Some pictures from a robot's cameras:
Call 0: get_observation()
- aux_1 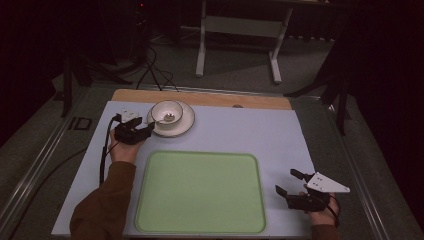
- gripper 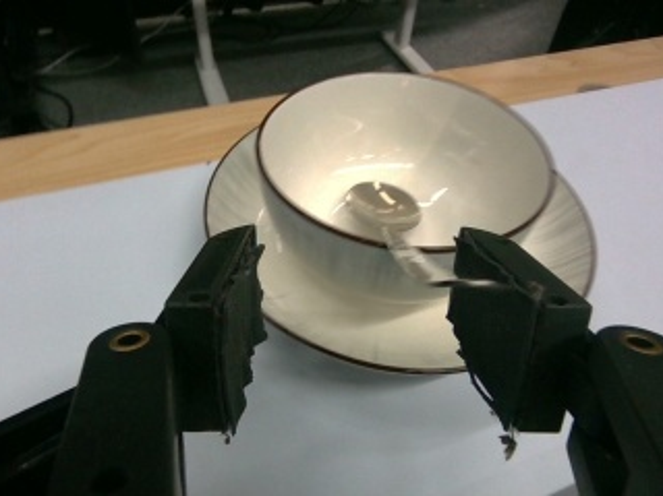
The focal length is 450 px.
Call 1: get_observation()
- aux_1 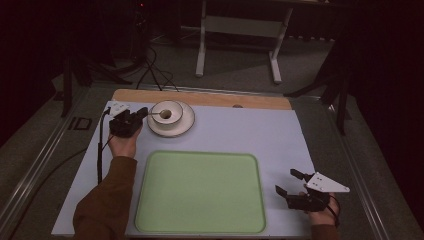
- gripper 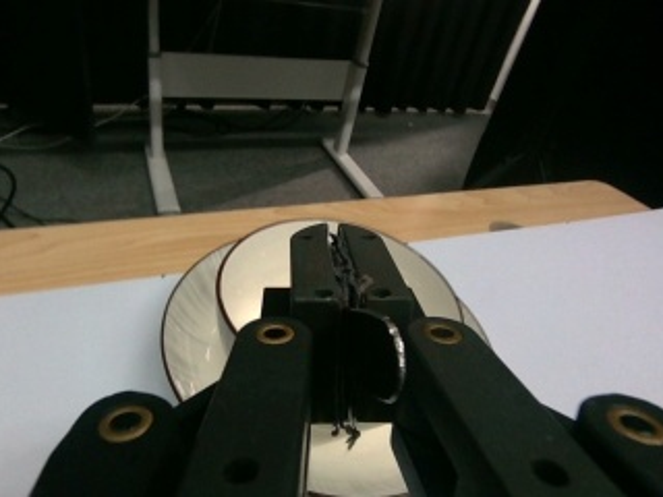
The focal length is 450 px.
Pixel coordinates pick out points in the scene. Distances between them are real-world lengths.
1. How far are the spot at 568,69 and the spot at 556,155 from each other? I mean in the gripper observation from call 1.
Roughly 9.3 inches.
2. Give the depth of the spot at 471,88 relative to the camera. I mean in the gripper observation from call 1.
Roughly 99.9 inches.
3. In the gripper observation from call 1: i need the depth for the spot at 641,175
Roughly 44.8 inches.
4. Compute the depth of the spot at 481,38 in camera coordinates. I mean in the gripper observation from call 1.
Roughly 92.8 inches.
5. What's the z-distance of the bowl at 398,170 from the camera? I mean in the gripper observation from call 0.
Roughly 8.6 inches.
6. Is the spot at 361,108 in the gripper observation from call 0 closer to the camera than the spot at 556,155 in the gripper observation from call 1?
Yes.
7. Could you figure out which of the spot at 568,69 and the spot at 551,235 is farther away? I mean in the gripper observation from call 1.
The spot at 568,69.
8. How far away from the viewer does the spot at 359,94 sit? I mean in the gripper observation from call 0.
Roughly 8.2 inches.
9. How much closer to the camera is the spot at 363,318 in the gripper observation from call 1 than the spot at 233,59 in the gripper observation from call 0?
60.1 inches.
